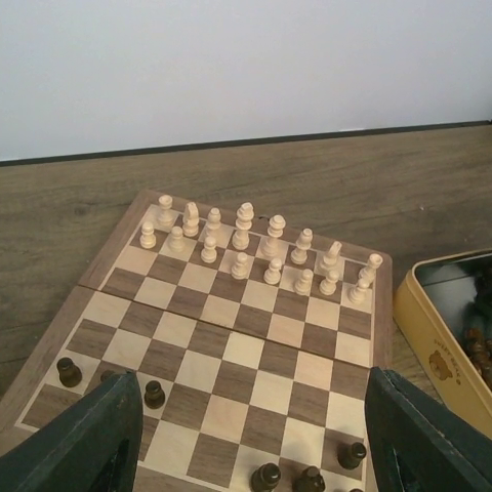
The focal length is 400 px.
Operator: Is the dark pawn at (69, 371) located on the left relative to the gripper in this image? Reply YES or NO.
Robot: YES
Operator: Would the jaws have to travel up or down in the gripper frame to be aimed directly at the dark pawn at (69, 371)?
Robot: down
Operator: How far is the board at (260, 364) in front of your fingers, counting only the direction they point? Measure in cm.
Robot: roughly 19.3 centimeters
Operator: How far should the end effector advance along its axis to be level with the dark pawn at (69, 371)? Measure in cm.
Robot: roughly 15.3 centimeters
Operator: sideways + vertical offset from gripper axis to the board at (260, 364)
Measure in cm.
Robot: 0.6 centimeters to the right / 15.7 centimeters down
